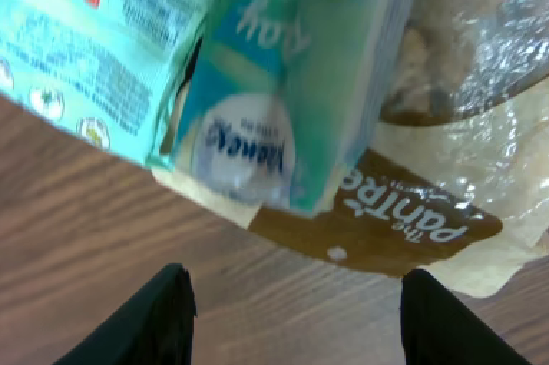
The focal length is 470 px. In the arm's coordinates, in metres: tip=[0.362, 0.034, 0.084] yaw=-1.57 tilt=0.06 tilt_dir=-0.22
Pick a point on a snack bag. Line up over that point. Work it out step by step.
Snack bag: pixel (542, 53)
Going straight down, the gripper lands at: (307, 212)
Offset right in the image ≈ 0.068 m
Offset up in the image ≈ 0.036 m
Image right, in the arm's axes = (cos(yaw), sin(yaw)) = (cos(-1.57), sin(-1.57)) = (0.001, -1.000)
Image up, in the arm's axes = (-sin(yaw), cos(yaw)) = (1.000, 0.001)
Move = offset right * image right + offset up * image up = 0.068 * (0.001, -1.000) + 0.036 * (1.000, 0.001) = (0.036, -0.068) m
Goal = tip + move = (0.362, 0.034) + (0.036, -0.068) = (0.398, -0.034) m
Length of the move = sqrt(0.036^2 + (-0.068)^2) = 0.077 m
Lined up before the move (within 0.02 m)? 0.077 >= 0.02, so no
